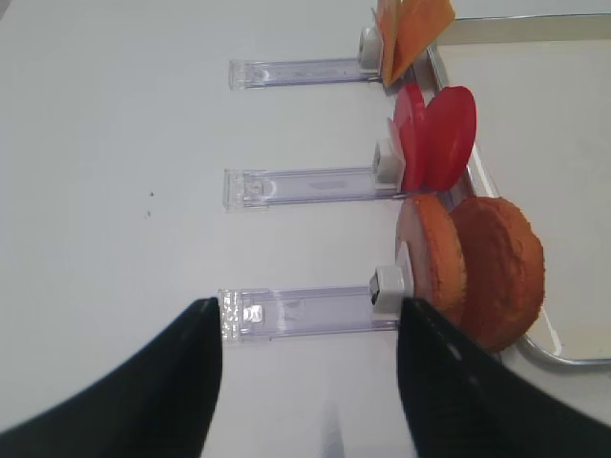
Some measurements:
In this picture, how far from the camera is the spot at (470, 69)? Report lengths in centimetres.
48.4 cm
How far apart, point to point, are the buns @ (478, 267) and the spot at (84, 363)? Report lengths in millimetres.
263 mm
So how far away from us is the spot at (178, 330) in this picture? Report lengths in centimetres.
9.7 cm
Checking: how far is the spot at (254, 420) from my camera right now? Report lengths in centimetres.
29.5 cm
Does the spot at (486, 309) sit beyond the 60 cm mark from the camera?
No
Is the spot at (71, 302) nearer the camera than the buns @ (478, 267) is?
No
